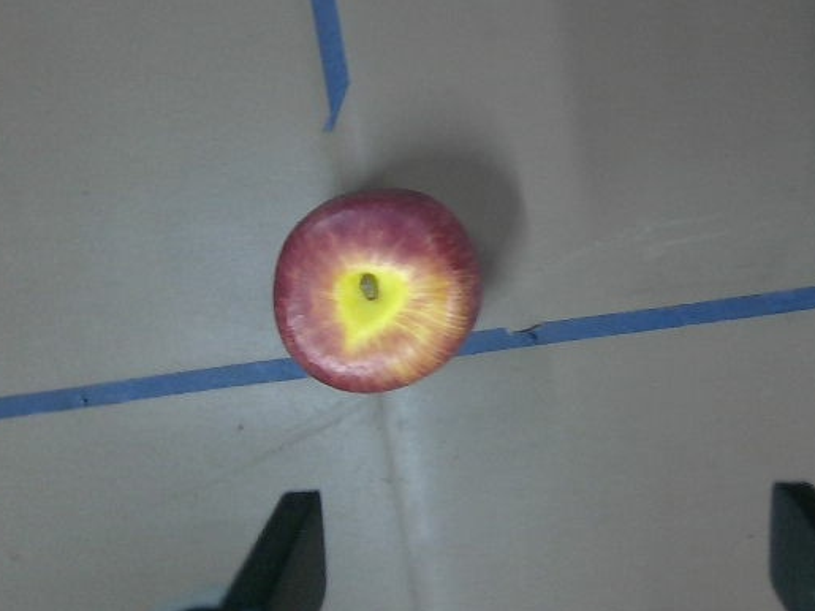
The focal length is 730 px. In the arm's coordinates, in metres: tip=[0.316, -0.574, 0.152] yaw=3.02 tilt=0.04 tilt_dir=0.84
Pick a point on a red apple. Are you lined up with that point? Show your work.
Red apple: pixel (377, 284)
Going straight down, the gripper lands at: (525, 328)
Gap right in the image: about -0.052 m
Gap up in the image: about 0.032 m
Image right, in the arm's axes = (cos(yaw), sin(yaw)) = (cos(3.02), sin(3.02)) = (-0.993, 0.121)
Image up, in the arm's axes = (-sin(yaw), cos(yaw)) = (-0.121, -0.993)
Move = gap right * image right + gap up * image up = -0.052 * (-0.993, 0.121) + 0.032 * (-0.121, -0.993) = (0.048, -0.038) m
Goal = tip + move = (0.316, -0.574) + (0.048, -0.038) = (0.364, -0.612) m
Length of the move = sqrt(0.048^2 + (-0.038)^2) = 0.061 m
Lined up (within 0.02 m)? 0.061 >= 0.02, so no
